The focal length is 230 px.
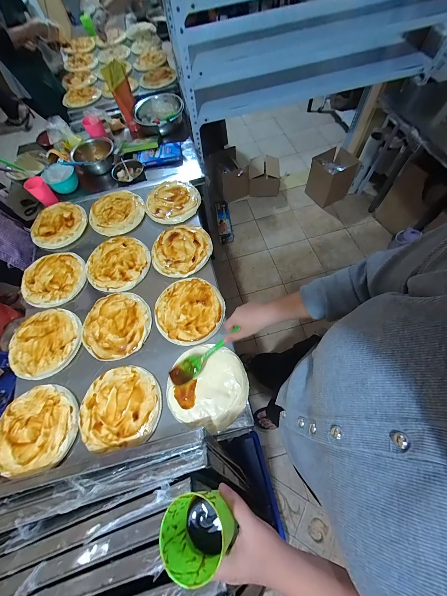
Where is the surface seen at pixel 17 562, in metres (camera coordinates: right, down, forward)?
(-0.366, 0.469, 0.411)

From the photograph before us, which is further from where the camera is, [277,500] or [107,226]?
[277,500]

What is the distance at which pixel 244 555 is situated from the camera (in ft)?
0.927

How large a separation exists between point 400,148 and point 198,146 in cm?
130.7

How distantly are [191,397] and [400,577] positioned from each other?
445 mm

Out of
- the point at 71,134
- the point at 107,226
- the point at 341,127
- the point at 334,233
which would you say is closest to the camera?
the point at 107,226

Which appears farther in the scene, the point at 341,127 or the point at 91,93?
the point at 341,127

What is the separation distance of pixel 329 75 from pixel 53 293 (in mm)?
1619

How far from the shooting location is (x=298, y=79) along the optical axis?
44.89 inches

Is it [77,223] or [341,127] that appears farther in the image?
[341,127]

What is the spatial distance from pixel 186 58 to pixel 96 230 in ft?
2.495

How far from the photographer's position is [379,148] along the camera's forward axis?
1524 mm

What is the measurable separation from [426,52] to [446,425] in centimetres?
178.6

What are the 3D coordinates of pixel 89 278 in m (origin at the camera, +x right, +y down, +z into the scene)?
(-0.430, -0.062, 0.746)

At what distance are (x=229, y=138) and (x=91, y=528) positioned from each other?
8.508 feet

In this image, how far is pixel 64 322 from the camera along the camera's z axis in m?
0.681

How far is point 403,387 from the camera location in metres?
0.193

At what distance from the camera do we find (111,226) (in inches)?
32.71

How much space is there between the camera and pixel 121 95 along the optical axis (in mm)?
1128

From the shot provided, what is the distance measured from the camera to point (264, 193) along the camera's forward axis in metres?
1.865

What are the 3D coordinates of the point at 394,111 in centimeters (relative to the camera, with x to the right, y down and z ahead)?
(79.8, -87.4, 108.6)

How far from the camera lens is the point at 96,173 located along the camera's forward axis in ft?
3.532

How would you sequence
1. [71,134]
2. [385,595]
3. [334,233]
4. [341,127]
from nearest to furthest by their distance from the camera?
1. [385,595]
2. [71,134]
3. [334,233]
4. [341,127]
